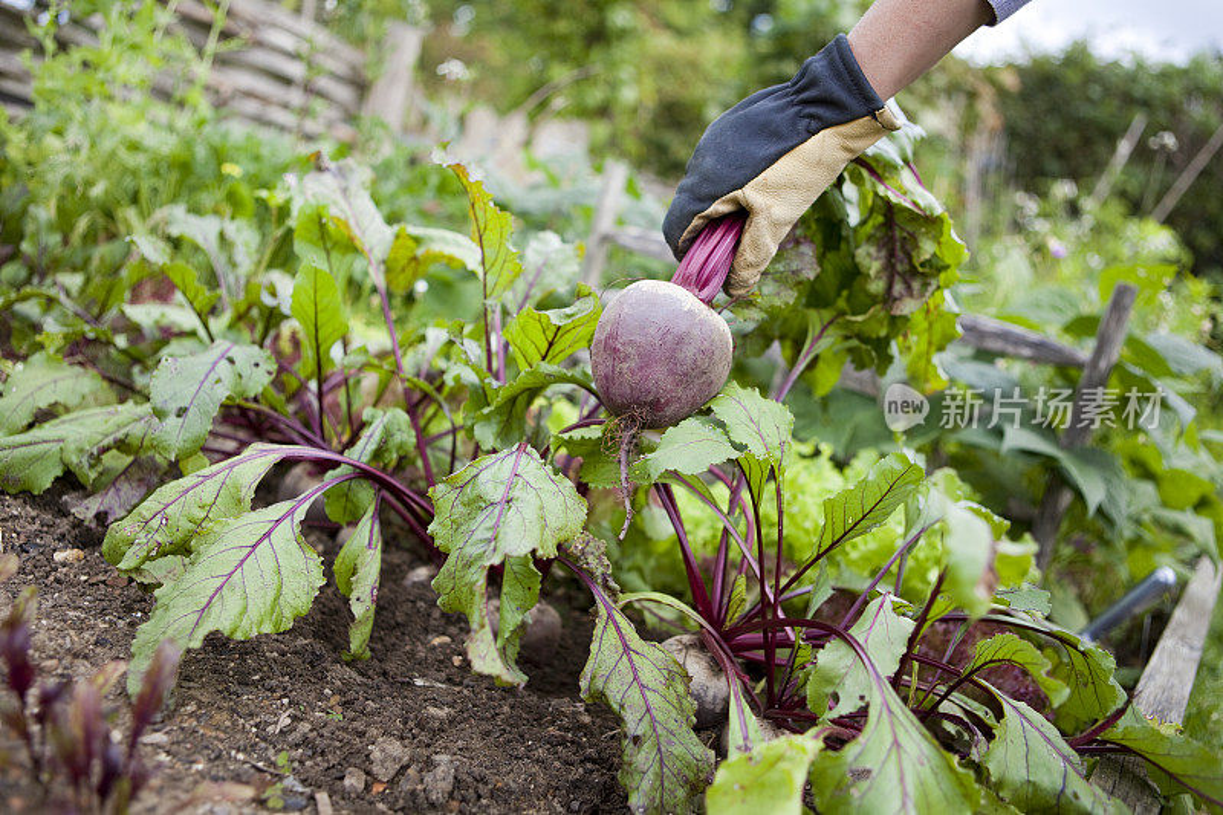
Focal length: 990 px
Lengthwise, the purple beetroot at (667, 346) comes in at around 187 millimeters.
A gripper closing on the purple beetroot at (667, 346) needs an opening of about 78 millimeters.
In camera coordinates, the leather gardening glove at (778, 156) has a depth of 616 millimeters.
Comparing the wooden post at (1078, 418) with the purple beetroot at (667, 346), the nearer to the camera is the purple beetroot.
